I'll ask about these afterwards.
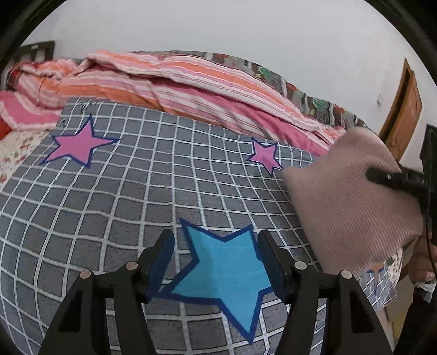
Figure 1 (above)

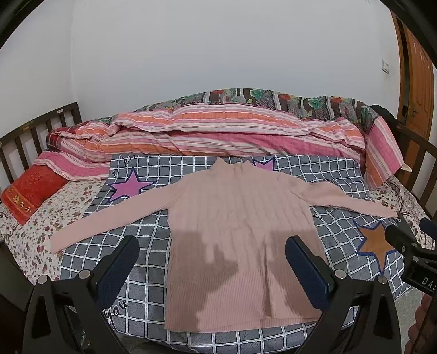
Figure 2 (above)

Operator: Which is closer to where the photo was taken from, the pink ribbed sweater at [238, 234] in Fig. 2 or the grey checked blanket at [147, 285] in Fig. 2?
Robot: the grey checked blanket
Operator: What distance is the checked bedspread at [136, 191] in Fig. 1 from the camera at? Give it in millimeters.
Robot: about 229 mm
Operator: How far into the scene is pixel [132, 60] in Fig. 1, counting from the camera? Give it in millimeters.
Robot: about 320 mm
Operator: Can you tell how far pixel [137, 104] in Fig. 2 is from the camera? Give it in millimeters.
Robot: about 839 mm
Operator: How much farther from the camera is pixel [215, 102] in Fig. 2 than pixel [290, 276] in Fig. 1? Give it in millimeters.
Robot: 589 mm
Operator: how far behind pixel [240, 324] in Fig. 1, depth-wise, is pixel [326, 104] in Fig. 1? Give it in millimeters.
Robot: about 425 mm
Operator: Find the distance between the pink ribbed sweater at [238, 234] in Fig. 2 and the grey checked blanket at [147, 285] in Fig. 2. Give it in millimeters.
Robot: about 216 mm
